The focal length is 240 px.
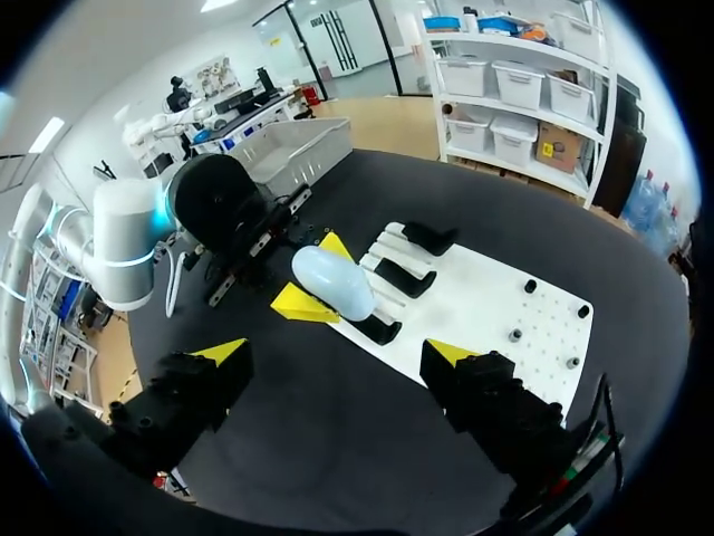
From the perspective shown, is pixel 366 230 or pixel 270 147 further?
pixel 270 147

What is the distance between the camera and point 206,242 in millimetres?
169

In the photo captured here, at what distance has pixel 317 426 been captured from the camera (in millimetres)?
191

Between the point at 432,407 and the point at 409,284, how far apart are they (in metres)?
0.12

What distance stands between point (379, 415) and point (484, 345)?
118 mm

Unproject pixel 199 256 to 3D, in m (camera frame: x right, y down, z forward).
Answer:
(-0.151, -0.004, 0.216)

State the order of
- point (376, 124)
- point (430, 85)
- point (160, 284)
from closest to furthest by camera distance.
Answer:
point (160, 284), point (376, 124), point (430, 85)

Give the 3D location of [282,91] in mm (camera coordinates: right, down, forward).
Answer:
(-1141, -3206, 3519)

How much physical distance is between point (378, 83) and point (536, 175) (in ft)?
9.77

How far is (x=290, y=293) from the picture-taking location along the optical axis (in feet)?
0.47

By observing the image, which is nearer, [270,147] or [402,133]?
[270,147]

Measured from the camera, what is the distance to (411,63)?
7.709 feet

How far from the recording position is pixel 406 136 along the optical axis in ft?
6.54

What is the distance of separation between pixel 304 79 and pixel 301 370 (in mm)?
4874

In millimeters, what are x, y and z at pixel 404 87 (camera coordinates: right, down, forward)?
(913, -2579, 2744)

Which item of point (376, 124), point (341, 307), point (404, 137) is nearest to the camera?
point (341, 307)

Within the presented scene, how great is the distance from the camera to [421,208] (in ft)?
1.06

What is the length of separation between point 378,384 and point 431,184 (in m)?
0.30

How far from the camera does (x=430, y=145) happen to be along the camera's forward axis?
178.7 centimetres

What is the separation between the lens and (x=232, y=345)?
9.6 centimetres

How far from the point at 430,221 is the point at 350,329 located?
177mm

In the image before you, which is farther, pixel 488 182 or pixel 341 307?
pixel 488 182

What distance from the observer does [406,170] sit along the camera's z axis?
0.39 meters
